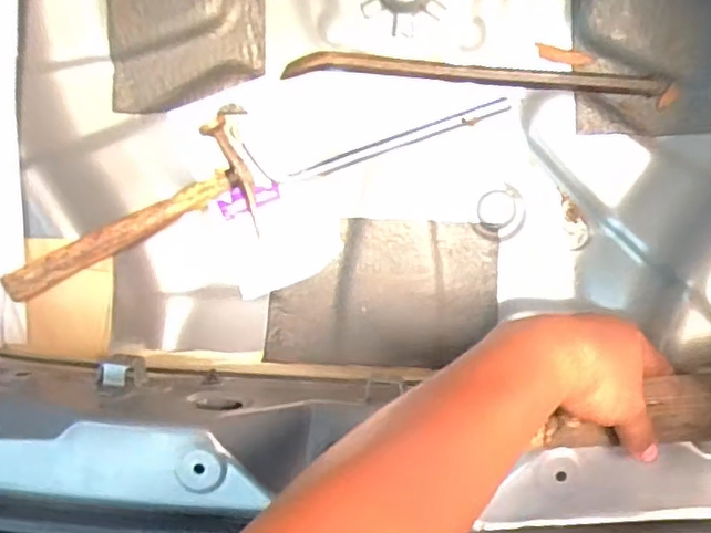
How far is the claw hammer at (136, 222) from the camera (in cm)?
61.0
